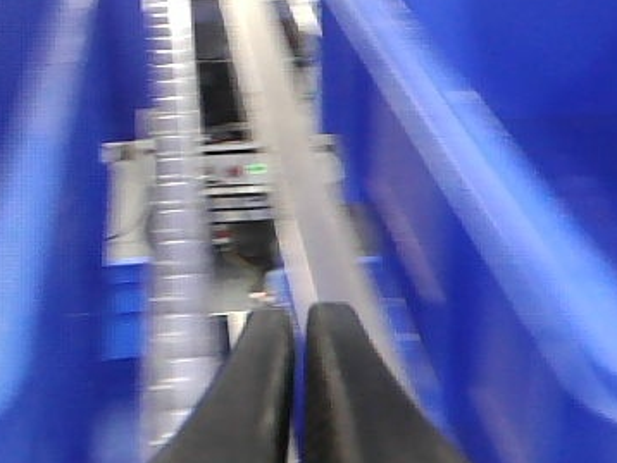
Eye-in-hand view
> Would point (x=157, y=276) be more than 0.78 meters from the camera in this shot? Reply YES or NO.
NO.
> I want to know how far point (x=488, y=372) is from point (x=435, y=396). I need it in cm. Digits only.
8.8
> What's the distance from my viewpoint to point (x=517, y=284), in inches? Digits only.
9.6
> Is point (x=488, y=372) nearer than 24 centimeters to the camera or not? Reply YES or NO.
NO.
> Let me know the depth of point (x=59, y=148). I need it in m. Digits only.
0.308
